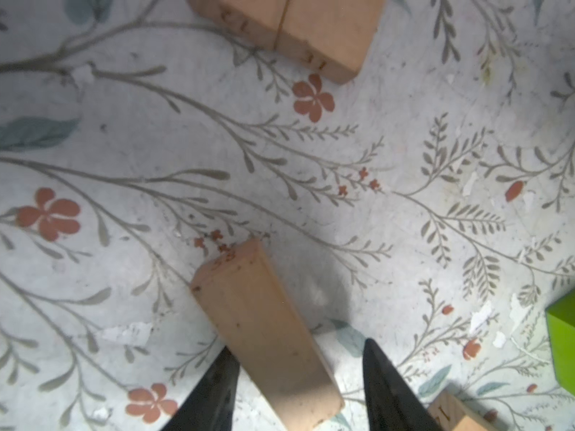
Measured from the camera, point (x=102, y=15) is 7 centimetres away.
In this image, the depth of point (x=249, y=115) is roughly 8 centimetres.
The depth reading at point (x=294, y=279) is 10 centimetres.
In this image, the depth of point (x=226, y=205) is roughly 9 centimetres.
